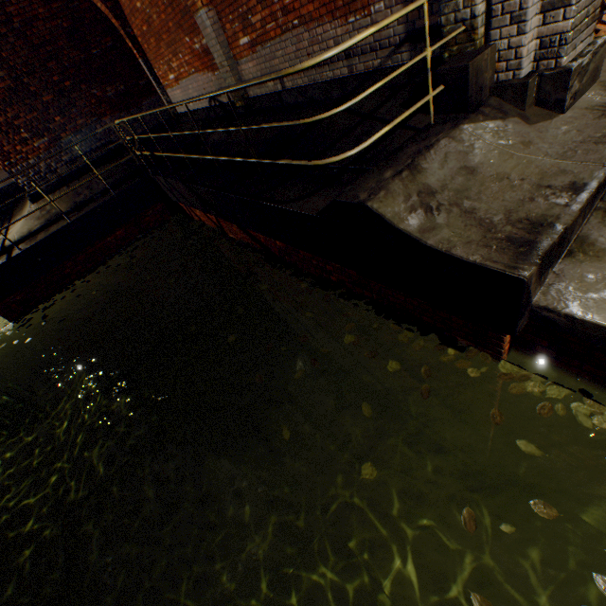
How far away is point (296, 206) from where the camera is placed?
3703 mm

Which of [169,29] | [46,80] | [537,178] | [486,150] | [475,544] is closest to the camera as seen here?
[537,178]

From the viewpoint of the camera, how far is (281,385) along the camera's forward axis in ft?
26.1

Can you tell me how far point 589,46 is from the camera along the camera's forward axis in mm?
3031

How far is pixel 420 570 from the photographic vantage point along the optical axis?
4793 mm

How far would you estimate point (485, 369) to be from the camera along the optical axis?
2785 millimetres

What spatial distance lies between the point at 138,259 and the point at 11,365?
10.4 meters

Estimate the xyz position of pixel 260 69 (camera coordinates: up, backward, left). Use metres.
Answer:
(4.50, -5.84, 0.81)

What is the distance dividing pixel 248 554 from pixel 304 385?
3481 millimetres

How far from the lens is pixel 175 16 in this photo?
21.9 ft

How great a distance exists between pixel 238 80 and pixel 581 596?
1007 centimetres

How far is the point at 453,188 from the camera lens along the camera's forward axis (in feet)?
8.85

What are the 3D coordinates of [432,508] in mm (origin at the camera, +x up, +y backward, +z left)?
(-3444, -5066, -2161)

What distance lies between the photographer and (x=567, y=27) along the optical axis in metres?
2.74

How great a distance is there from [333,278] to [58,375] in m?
13.5

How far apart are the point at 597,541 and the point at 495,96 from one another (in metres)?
5.54

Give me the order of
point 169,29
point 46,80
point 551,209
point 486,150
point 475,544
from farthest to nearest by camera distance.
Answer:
point 46,80 > point 169,29 > point 475,544 > point 486,150 > point 551,209

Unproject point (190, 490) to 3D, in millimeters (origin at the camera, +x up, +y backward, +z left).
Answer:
(-4558, -7348, 2721)

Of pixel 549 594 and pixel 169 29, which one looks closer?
pixel 549 594

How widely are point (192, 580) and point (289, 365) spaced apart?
15.6 ft

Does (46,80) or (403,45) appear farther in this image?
(46,80)

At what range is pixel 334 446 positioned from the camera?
6.47 m

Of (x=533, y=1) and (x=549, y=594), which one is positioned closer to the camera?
(x=533, y=1)
